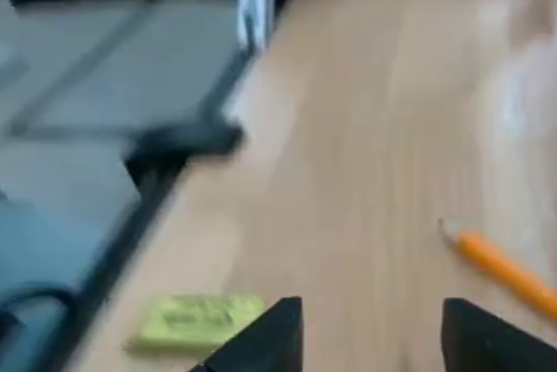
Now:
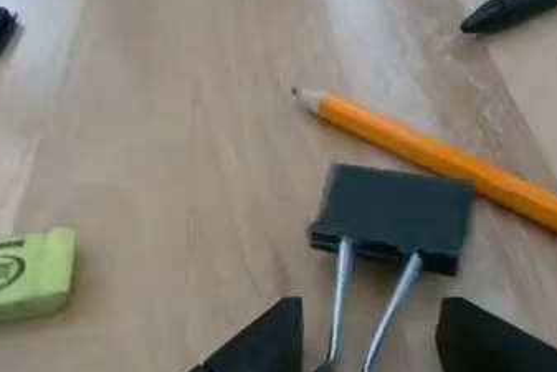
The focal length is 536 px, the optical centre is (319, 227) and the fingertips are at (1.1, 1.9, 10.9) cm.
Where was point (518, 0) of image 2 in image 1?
out of view
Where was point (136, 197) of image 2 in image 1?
[308, 287]
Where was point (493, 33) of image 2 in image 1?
out of view
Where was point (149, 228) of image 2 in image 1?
[314, 313]
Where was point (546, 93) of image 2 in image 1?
out of view
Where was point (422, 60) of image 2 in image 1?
[551, 213]
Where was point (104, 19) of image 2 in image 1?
[307, 140]
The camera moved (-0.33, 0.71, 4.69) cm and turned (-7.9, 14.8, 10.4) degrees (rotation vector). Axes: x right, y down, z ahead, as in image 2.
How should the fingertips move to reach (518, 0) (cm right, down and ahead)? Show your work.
In image 1: out of view, so can't triangulate
Estimated depth ≈ 17.1 cm
Right of the camera = (x - centre x) × depth / focal length = (518 - 319) × 17.1 / 536 = 6.3 cm
Down from the camera = (y - centre y) × depth / focal length = (0 - 227) × 17.1 / 536 = -7.2 cm
Offset = (right, down, depth) - fingertips = (6.3, -7.2, 17.1) - (1.1, 1.9, 10.9) = (5.2, -9.1, 6.2) cm
Between the fingers? no
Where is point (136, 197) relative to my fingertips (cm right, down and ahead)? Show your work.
In image 1: (308, 287)
Lens distortion: small
Corrected for the turn = (308, 287) rotated by (7.9, -14.8, -10.4) degrees = (171, 228)
Disparity in x = 171 - 136 = 35 px
Pixels from centre = 171 - 319 = -148 px
Depth = (focal length × move right - pixels from centre × move ahead) / disparity = (536 × (-0.33) - (-148) × 4.69) / 35 = (-176.88 - (-694.12)) / 35 = 517.24 / 35 = 14.8 cm
Right of the camera = (x - centre x) × depth / focal length = (136 - 319) × 14.8 / 536 = -5.1 cm
Down from the camera = (y - centre y) × depth / focal length = (197 - 227) × 14.8 / 536 = -0.8 cm
Offset = (right, down, depth) - fingertips = (-5.1, -0.8, 14.8) - (1.1, 1.9, 10.9) = (-6.2, -2.7, 3.9) cm
Between the fingers? no
